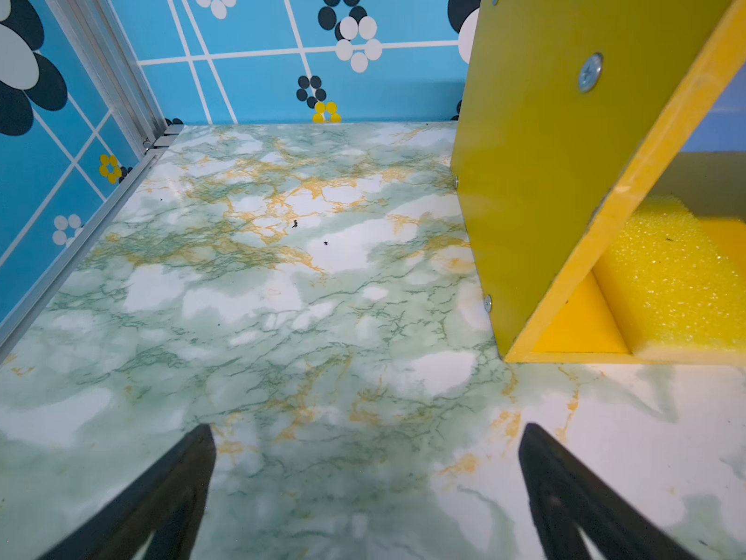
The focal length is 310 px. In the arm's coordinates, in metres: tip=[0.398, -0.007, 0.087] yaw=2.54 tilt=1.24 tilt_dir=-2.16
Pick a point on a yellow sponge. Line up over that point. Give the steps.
Yellow sponge: pixel (691, 316)
Where the gripper would land: (362, 495)
Error right in the picture ≈ 0.184 m
Error up in the picture ≈ 0.072 m
Picture right, in the arm's axes = (cos(yaw), sin(yaw)) = (cos(2.54), sin(2.54)) = (-0.824, 0.566)
Picture up, in the arm's axes = (-sin(yaw), cos(yaw)) = (-0.566, -0.824)
Move = error right · picture right + error up · picture up = 0.184 · (-0.824, 0.566) + 0.072 · (-0.566, -0.824) = (-0.192, 0.045) m
New position = tip + move = (0.398, -0.007) + (-0.192, 0.045) = (0.206, 0.038) m
Length of the move = √((-0.192)² + 0.045²) = 0.197 m
Lined up before moving (within 0.02 m)? 0.197 ≥ 0.02, so no
